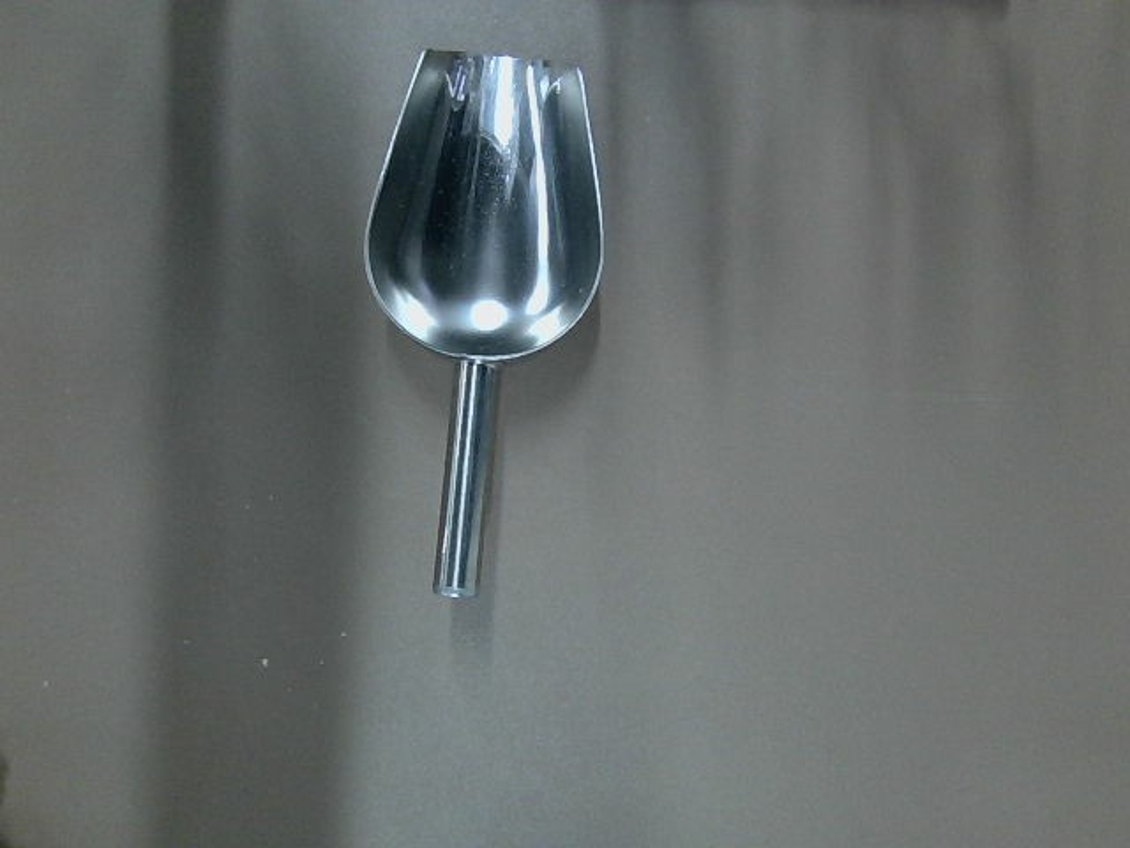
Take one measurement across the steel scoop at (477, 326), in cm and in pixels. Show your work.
Actual size ≈ 23.5 cm
Opposite edges: (455, 598), (500, 55)
Apparent size = √((500 - 455)² + (598 - 55)²) = 545 px
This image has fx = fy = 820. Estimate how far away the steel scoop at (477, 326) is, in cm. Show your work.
Distance from the camera = focal length · actual size / apparent size = 820 · 23.5 / 545 = 35.4 cm
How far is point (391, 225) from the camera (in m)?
0.339
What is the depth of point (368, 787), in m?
0.373
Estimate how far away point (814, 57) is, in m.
0.382
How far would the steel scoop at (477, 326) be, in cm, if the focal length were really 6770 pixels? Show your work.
Distance from the camera = focal length · actual size / apparent size = 6770 · 23.5 / 545 = 291.9 cm
